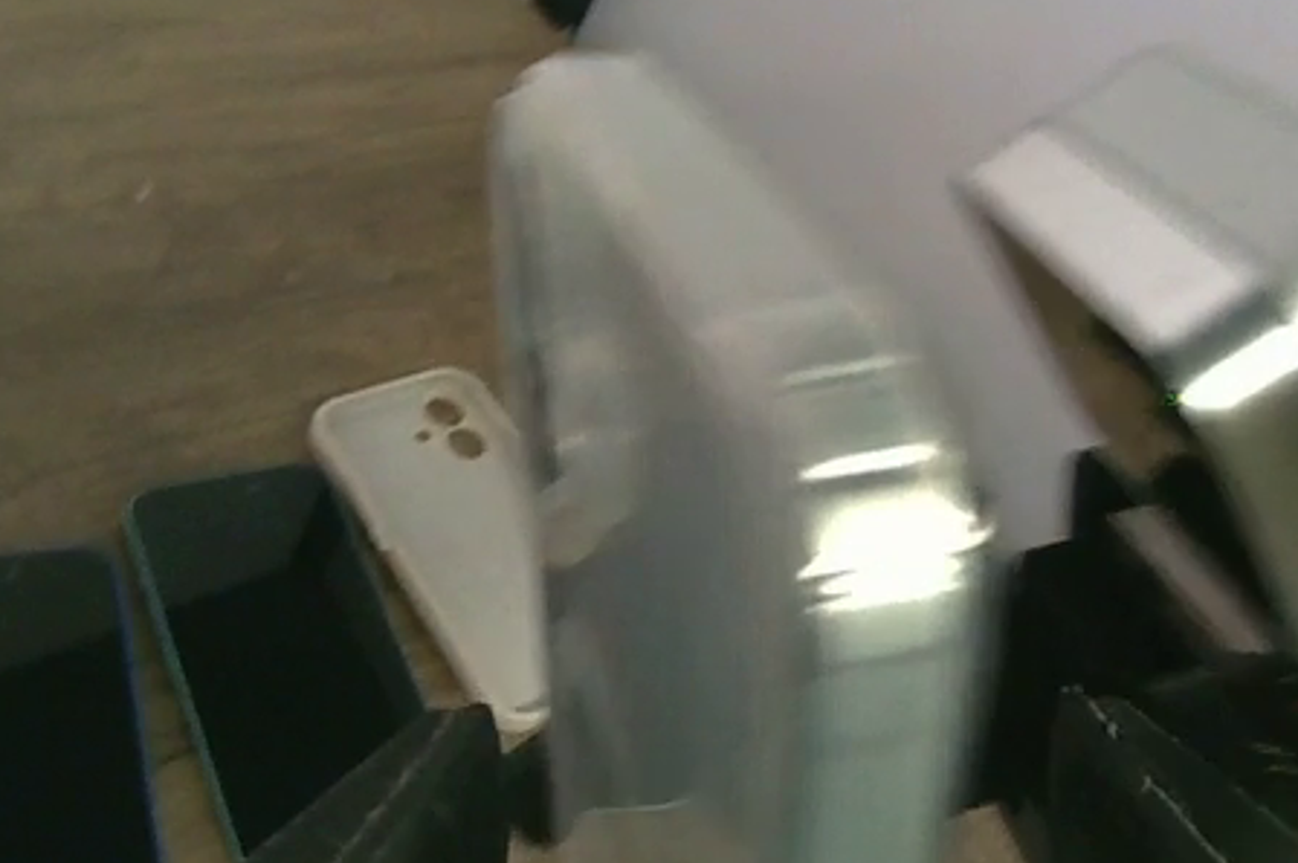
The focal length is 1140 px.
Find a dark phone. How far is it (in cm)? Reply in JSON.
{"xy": [279, 650], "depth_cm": 37.6}
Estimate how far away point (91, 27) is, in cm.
52.8
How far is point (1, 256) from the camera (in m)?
0.427
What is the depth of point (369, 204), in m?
0.545
